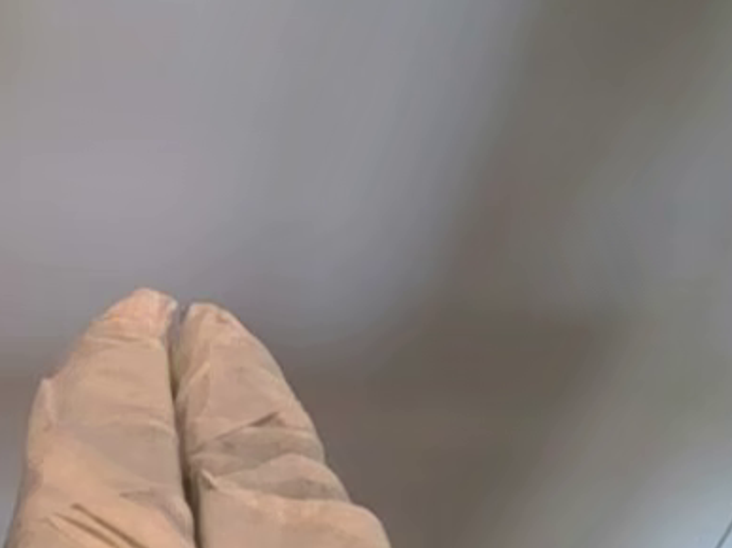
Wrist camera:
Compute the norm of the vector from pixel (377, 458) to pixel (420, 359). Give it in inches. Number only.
2.9
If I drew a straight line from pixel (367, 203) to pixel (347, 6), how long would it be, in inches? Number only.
3.9
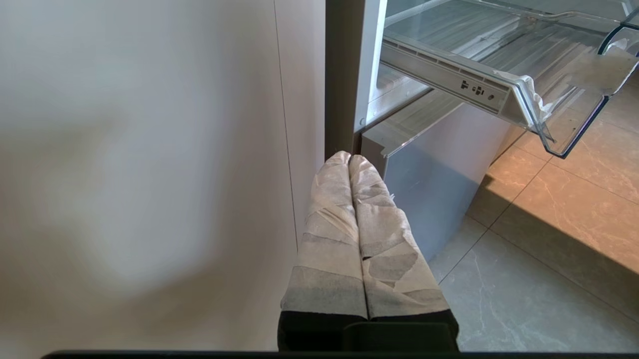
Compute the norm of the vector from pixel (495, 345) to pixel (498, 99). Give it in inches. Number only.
36.6
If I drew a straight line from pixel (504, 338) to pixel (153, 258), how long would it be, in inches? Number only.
42.8
